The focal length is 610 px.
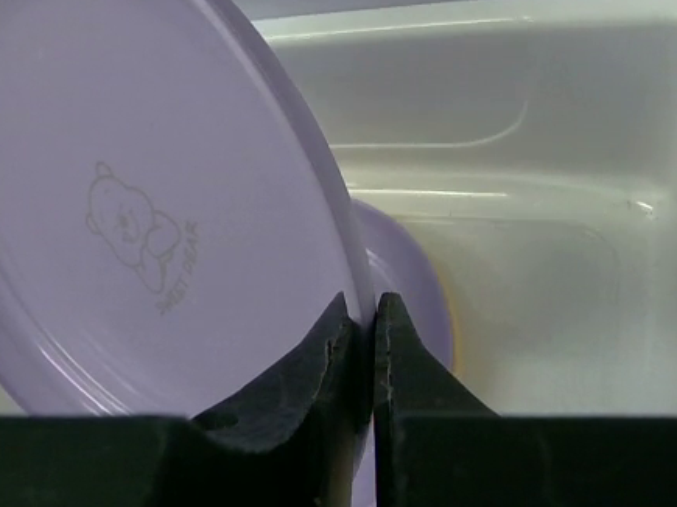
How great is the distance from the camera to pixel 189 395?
196mm

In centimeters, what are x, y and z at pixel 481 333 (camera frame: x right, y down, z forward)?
(8.5, 4.8, 35.9)

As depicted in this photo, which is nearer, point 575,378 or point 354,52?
point 354,52

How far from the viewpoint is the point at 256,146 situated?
14.1 centimetres

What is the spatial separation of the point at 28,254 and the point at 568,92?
23.6 centimetres

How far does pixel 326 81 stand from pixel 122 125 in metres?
0.177

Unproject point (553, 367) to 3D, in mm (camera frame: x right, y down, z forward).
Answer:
(121, 65, 338)

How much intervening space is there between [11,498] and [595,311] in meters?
0.345

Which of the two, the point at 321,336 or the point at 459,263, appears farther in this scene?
the point at 459,263

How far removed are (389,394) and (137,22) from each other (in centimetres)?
10.7

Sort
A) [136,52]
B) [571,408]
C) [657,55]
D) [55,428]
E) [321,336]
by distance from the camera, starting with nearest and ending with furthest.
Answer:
[55,428]
[321,336]
[136,52]
[657,55]
[571,408]

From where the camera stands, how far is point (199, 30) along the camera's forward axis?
0.134 meters

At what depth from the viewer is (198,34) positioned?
13.5 cm

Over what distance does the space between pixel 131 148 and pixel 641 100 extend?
22.4 centimetres

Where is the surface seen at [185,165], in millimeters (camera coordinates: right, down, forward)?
(-38, -22, 156)

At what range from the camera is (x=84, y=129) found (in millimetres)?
170

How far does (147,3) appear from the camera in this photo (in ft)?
0.457

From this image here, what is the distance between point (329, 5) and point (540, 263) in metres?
0.189

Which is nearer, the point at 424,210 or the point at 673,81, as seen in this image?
the point at 673,81

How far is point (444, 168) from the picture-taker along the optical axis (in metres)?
0.385

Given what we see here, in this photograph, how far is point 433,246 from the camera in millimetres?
386

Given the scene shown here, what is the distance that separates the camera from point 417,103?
32.3 centimetres

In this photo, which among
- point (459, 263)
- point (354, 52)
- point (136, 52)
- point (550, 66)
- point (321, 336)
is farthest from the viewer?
point (459, 263)
